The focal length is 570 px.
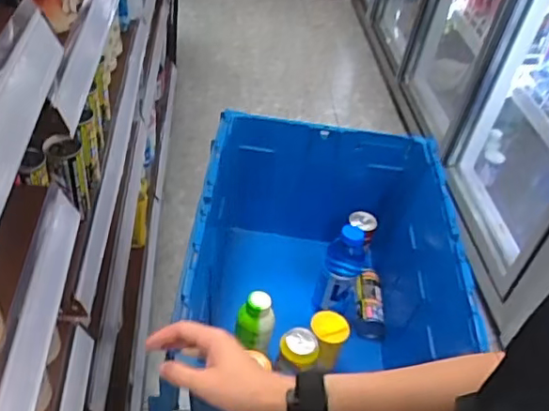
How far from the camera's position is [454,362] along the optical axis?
499mm

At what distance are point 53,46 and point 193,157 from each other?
156.7 cm

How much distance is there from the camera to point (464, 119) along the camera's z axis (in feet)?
5.89

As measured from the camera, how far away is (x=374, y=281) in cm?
113.6

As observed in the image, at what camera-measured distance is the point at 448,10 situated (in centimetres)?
201.7

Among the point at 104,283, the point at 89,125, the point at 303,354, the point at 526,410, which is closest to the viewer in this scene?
the point at 526,410

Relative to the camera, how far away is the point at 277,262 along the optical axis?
120.1 centimetres

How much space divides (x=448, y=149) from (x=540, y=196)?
0.32 metres

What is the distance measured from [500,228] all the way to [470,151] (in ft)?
0.95

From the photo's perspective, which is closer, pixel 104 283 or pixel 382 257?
pixel 382 257

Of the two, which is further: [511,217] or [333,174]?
[511,217]

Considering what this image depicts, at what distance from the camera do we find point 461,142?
1.83 m

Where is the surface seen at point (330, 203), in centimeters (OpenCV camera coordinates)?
(11.3, -0.4, 120.5)

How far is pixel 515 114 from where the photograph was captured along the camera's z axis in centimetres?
182.9

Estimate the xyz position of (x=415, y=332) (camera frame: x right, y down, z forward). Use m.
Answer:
(0.232, 0.214, 0.990)

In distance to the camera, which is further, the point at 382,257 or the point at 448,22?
the point at 448,22

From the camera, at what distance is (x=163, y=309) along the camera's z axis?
65.79 inches

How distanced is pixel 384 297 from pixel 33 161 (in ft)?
2.27

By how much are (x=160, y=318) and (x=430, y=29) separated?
4.444ft

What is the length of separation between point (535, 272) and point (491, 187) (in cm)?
50.0

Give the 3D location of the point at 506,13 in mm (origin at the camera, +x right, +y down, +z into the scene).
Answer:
(614, -515, 1615)

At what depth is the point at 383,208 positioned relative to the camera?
46.06 inches

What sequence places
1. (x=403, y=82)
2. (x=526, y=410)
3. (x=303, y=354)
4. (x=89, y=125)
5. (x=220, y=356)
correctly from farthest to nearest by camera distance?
(x=403, y=82)
(x=303, y=354)
(x=89, y=125)
(x=220, y=356)
(x=526, y=410)
